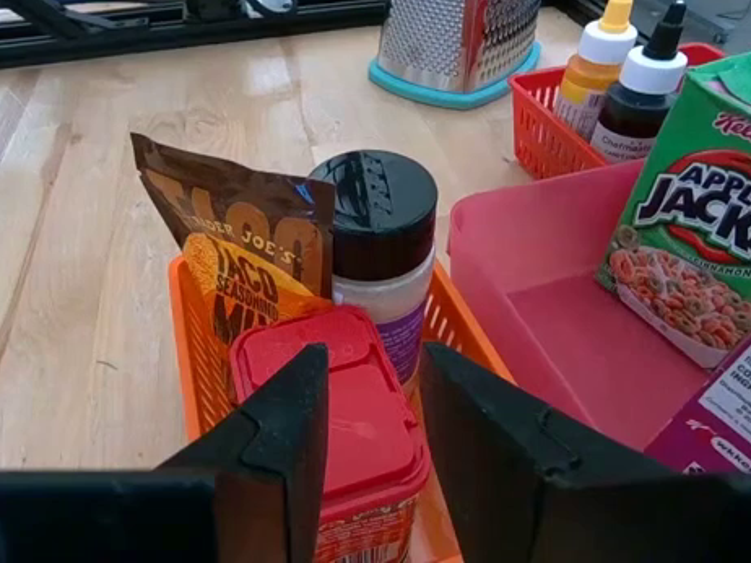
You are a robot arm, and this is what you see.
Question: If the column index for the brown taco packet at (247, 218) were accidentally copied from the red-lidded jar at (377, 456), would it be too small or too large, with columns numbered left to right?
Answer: too large

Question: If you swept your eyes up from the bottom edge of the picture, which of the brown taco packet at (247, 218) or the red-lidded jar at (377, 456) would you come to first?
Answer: the red-lidded jar

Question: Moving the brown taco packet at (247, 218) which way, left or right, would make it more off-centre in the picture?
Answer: left

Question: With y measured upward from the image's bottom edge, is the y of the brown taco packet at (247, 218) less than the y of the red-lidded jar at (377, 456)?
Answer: no

